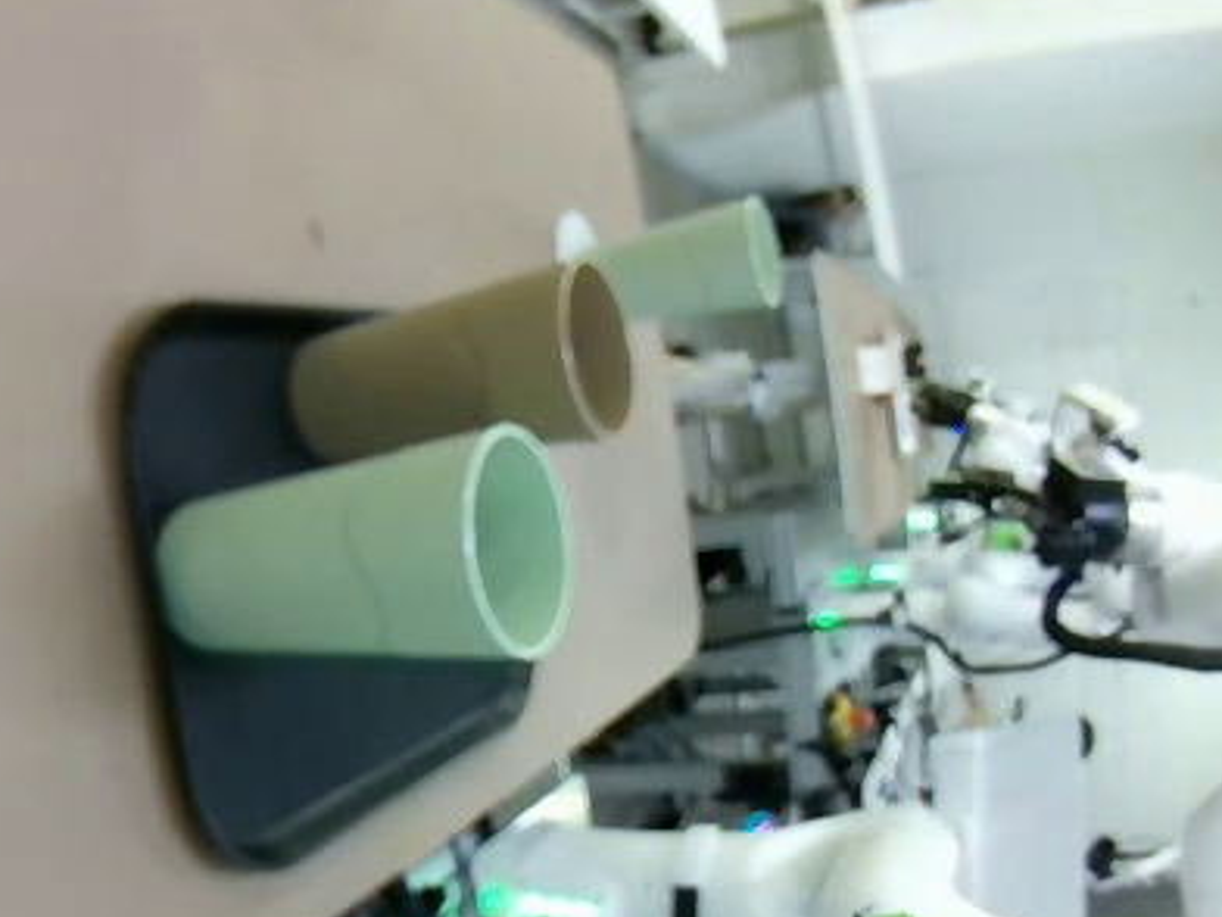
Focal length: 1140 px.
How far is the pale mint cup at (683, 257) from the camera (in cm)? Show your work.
Actual span: about 7.3 cm
Opposite edges: (676, 220), (695, 312)
Span in the image = sqrt((695 - 676)^2 + (312 - 220)^2) = 94 px
Depth = focal length * actual span / span in the image = 1140 * 7.3 / 94 = 88.5 cm
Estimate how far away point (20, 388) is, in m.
0.419
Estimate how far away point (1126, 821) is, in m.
4.295
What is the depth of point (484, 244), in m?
0.777
